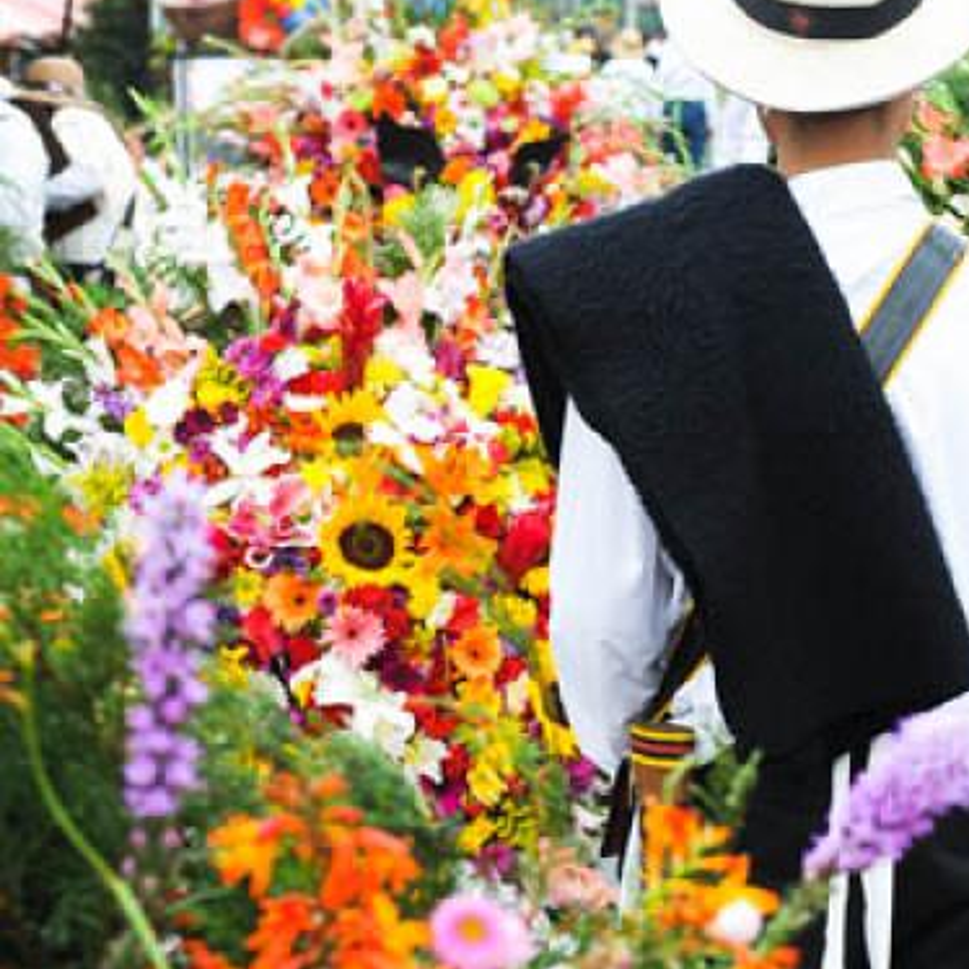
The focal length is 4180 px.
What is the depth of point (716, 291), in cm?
386.0
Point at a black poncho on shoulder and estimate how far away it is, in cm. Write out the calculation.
Position in the image: (752, 452)
Opposite edges: (623, 213), (892, 721)
Span in the image = √((892 - 623)² + (721 - 213)²) = 575 px
Real span ≈ 53.2 cm
Depth = focal length × real span / span in the image = 4180 × 53.2 / 575 = 386.7 cm
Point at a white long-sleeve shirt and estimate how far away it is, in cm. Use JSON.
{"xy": [967, 483], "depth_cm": 402.3}
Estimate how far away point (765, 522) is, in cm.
386.8
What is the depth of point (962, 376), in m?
4.001
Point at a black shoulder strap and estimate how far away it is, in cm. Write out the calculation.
Position in the image: (884, 364)
Opposite edges: (604, 851), (946, 229)
Span in the image = √((946 - 604)² + (851 - 229)²) = 710 px
Real span ≈ 68.3 cm
Depth = focal length × real span / span in the image = 4180 × 68.3 / 710 = 402.1 cm
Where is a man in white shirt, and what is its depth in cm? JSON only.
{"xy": [946, 408], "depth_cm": 399.9}
